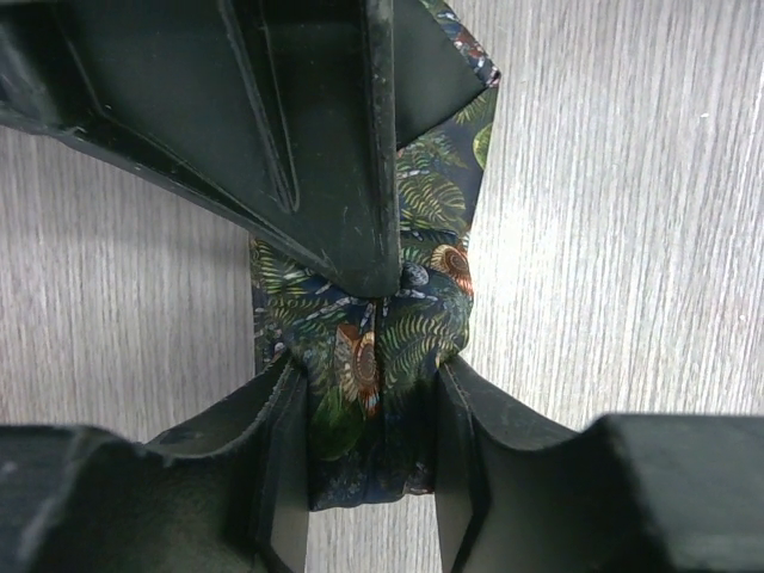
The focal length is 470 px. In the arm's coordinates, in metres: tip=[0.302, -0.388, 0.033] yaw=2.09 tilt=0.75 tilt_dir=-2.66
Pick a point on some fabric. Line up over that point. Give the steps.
Fabric: at (373, 355)
Where the gripper would land: (372, 346)
Offset right in the picture ≈ 0.000 m
Offset up in the picture ≈ 0.006 m
Picture right, in the arm's axes = (cos(yaw), sin(yaw)) = (cos(2.09), sin(2.09)) = (-0.496, 0.868)
Picture up, in the arm's axes = (-sin(yaw), cos(yaw)) = (-0.868, -0.496)
Move = offset right × picture right + offset up × picture up = 0.000 × (-0.496, 0.868) + 0.006 × (-0.868, -0.496) = (-0.005, -0.003) m
Target = tip + move = (0.302, -0.388) + (-0.005, -0.003) = (0.297, -0.391) m
Distance to move = √((-0.005)² + (-0.003)²) = 0.006 m
Lined up already (within 0.02 m)? 0.006 < 0.02, so yes
